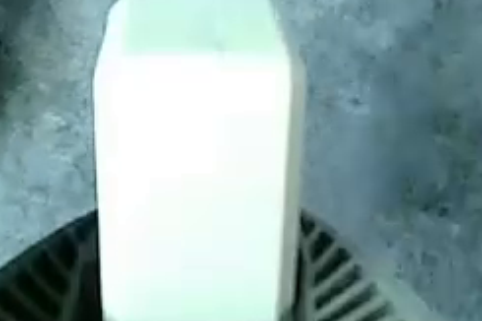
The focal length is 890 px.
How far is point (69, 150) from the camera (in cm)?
16.4
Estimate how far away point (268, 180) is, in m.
0.100
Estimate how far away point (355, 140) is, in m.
0.153
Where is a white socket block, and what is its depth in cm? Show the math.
Location: (201, 73)
Endpoints: (99, 218), (298, 218)
Apparent span = 298 - 99 = 199 px
True span ~ 2.3 cm
Distance = focal length * true span / apparent span = 890 * 2.3 / 199 = 10.3 cm
